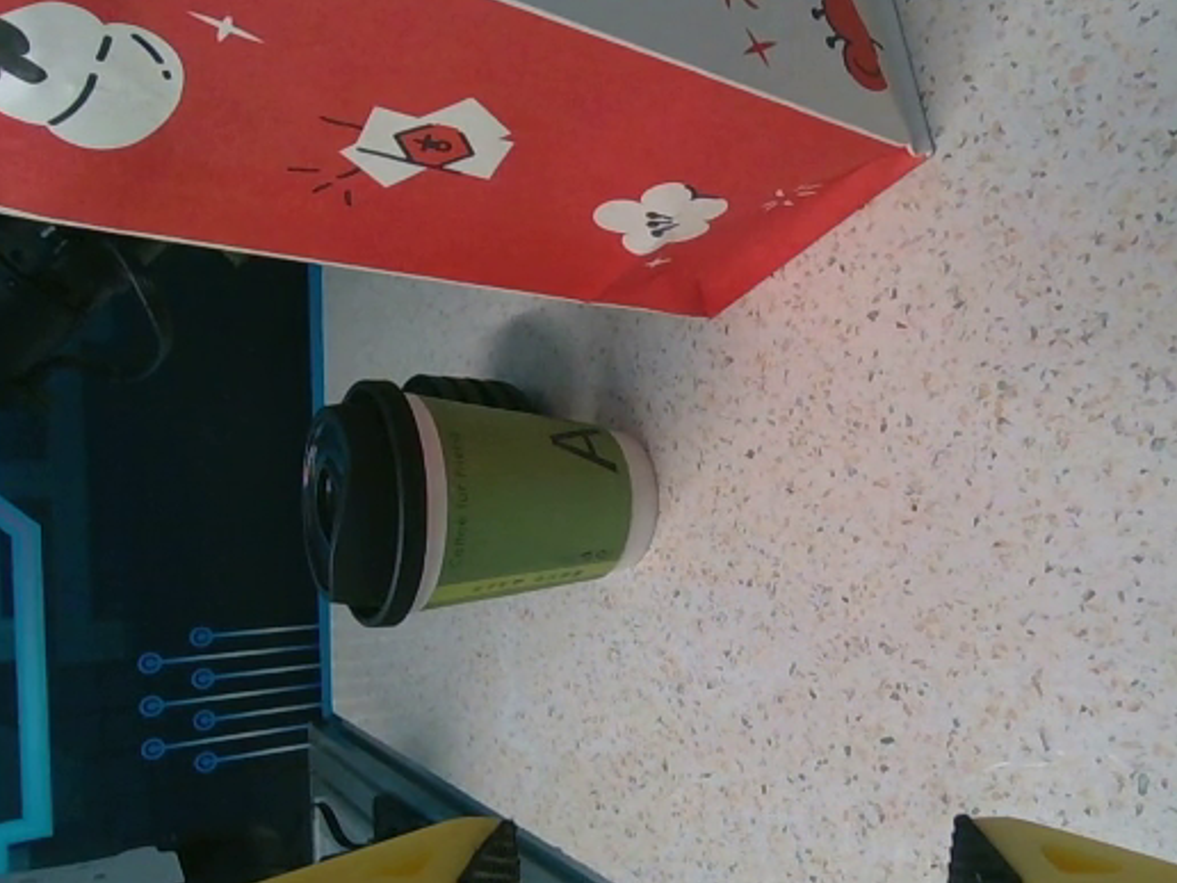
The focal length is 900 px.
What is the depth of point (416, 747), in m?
0.607
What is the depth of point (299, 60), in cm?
18.2
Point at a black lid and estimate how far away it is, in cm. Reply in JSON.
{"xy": [363, 482], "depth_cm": 29.1}
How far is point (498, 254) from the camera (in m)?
0.266
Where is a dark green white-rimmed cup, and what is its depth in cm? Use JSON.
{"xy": [434, 500], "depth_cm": 29.7}
